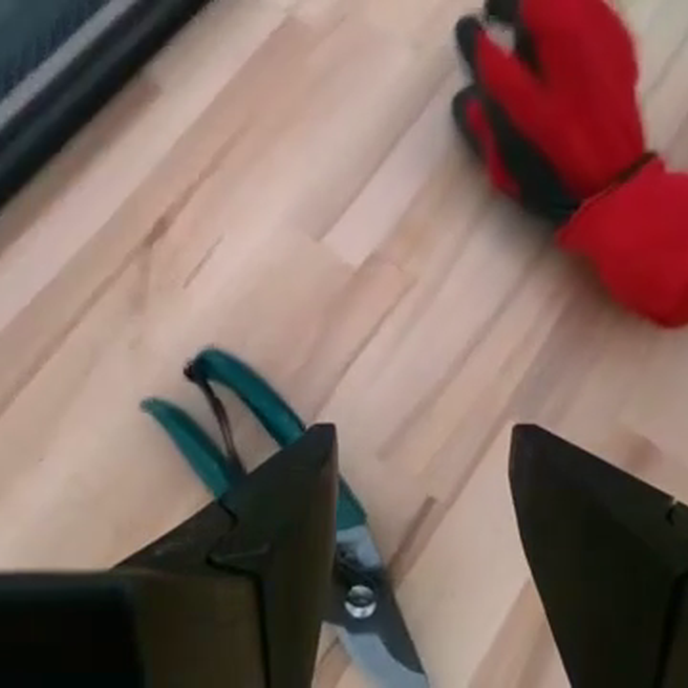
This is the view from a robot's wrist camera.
**Question:** A list of the two items meant to run from right to left was accidentally written left to right. Which item heads that mistaken list, the handle located at (216, 364) or the red glove located at (547, 107)?
**Answer:** the handle

**Question:** Suppose the wrist-camera picture is spun 180 degrees. Of the handle located at (216, 364) or the red glove located at (547, 107), which ends up closer to the image's bottom?
**Answer:** the red glove

**Question:** Reading across the image the way English is read, which one comes later, the red glove located at (547, 107) or the handle located at (216, 364)?
**Answer:** the red glove

